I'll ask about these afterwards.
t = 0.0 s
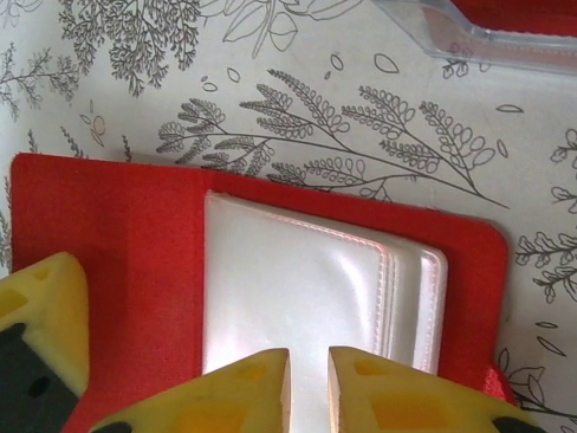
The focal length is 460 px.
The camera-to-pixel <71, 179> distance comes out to 6.0 in.
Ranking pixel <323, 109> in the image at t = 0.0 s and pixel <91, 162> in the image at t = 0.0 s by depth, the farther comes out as pixel <91, 162> in the image at t = 0.0 s.
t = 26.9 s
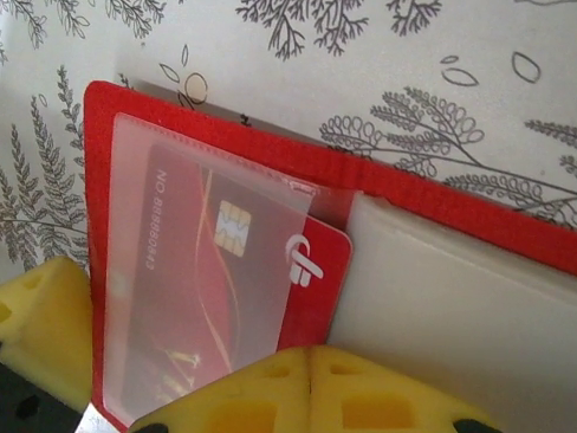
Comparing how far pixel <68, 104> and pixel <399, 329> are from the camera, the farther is pixel <68, 104>.
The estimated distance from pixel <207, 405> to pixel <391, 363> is 1.5 in.
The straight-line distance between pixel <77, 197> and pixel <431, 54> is 4.6 in.
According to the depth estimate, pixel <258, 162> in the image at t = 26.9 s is 3.9 in from the camera.
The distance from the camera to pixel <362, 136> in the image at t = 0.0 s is 4.4 in.
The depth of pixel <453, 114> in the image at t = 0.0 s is 3.8 in.
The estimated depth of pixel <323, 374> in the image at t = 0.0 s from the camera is 4.7 in.
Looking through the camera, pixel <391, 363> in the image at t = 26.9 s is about 3.6 in away.
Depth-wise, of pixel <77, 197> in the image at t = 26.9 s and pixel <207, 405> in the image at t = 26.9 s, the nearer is pixel <207, 405> in the image at t = 26.9 s.
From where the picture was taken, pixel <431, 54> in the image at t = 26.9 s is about 3.1 in away.
